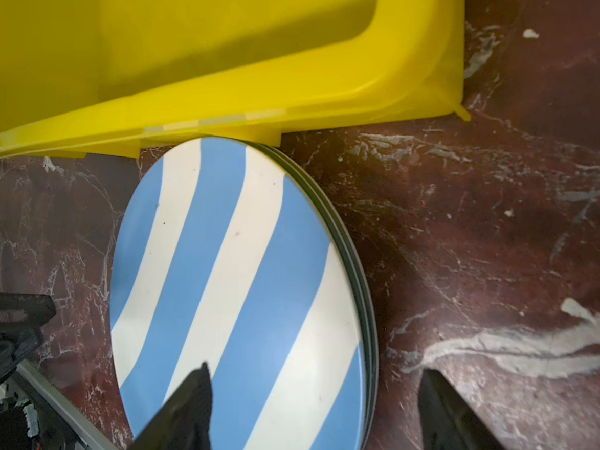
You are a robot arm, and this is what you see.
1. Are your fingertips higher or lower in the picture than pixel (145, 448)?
Higher.
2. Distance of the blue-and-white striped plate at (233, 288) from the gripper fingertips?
10.5 cm.
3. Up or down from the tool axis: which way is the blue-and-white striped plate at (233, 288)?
Down.
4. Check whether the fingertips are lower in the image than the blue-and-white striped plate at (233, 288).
Yes.
